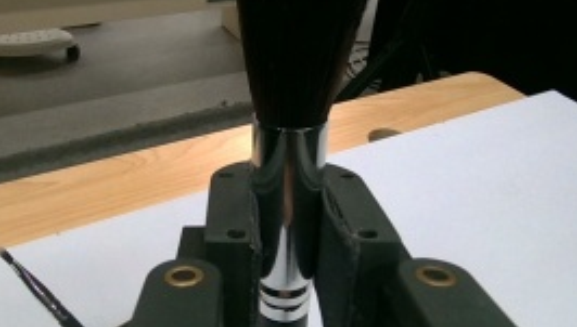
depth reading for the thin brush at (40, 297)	0.28 m
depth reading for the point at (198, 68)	1.82 m
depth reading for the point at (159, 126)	1.47 m
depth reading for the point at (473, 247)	0.38 m
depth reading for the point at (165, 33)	2.02 m
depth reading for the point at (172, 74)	1.75 m
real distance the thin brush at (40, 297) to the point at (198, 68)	1.62 m
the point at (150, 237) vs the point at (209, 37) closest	the point at (150, 237)
